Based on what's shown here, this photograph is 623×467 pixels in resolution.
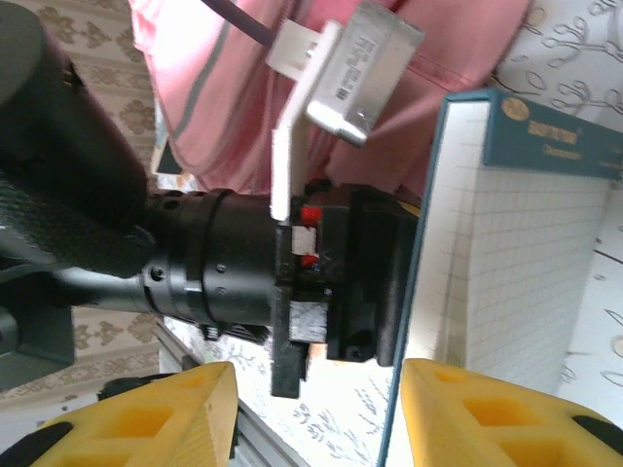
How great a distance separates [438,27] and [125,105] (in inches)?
28.59

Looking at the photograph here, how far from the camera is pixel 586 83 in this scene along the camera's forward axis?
0.14 meters

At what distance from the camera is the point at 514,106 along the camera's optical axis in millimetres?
84

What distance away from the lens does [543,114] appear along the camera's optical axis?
93mm

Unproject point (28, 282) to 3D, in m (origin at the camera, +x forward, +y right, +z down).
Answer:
(0.152, -0.115, 0.020)

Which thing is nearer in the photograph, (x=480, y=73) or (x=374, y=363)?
(x=480, y=73)

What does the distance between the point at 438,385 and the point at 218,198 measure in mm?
112

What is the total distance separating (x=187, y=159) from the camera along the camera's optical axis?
29.1 cm

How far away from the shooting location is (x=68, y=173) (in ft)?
0.34

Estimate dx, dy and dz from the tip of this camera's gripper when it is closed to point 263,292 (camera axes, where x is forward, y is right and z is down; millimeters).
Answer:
(47, -20, -14)

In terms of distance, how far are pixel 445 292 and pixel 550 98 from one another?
4.23 inches

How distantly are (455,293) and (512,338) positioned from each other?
36 mm

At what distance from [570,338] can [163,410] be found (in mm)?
152

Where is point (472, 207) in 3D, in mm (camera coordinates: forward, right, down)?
(87, 36, -6)

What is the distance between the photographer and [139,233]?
136 mm

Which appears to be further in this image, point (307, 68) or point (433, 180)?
point (307, 68)

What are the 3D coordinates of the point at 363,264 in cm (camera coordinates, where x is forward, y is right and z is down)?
(13.9, 1.8, 1.1)

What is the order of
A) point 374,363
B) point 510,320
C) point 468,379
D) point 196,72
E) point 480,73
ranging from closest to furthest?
point 468,379
point 510,320
point 480,73
point 374,363
point 196,72

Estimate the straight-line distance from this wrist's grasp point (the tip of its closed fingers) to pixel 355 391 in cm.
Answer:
18.5

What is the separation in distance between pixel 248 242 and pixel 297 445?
0.26 metres

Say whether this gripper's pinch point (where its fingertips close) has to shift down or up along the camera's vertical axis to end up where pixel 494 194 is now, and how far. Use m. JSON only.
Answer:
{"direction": "up", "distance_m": 0.045}

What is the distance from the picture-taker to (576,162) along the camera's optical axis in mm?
112

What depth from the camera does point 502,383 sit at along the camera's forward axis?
7.4 centimetres

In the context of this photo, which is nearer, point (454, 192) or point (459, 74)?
point (454, 192)

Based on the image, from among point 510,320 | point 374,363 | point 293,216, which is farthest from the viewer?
point 374,363

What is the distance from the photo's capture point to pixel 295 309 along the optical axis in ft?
0.39

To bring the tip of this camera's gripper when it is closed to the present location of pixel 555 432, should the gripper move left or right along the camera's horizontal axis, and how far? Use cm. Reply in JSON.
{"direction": "right", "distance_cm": 3.6}
